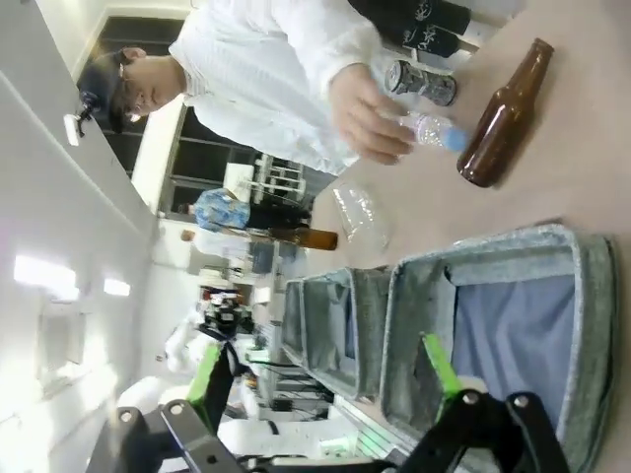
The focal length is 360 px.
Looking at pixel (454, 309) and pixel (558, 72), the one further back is pixel (454, 309).
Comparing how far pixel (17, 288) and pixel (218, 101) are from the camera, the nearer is pixel (218, 101).
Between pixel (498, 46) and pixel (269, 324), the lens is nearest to pixel (498, 46).
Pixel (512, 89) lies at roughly 32.7 cm from the camera.
